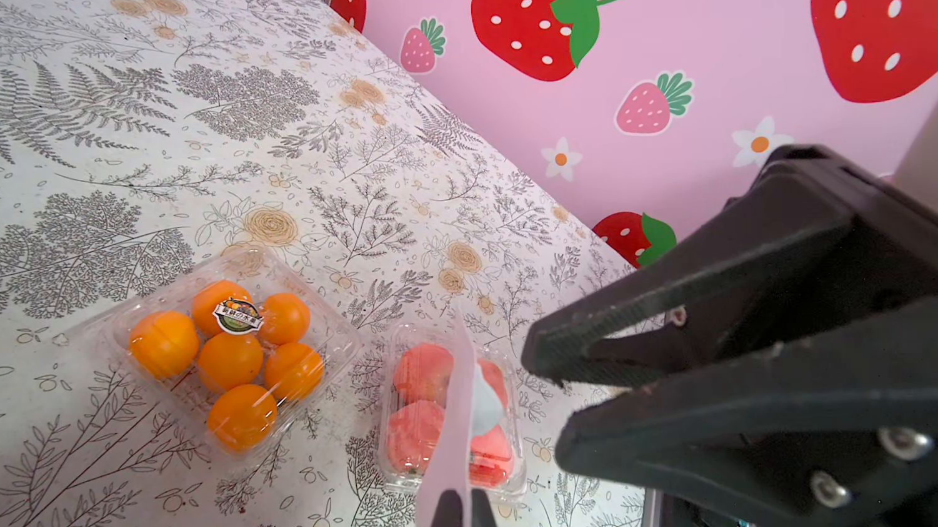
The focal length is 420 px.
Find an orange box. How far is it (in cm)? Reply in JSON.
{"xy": [227, 359], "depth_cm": 22.7}
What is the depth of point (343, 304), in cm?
32.1
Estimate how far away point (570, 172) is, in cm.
63.5
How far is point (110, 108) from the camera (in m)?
0.33
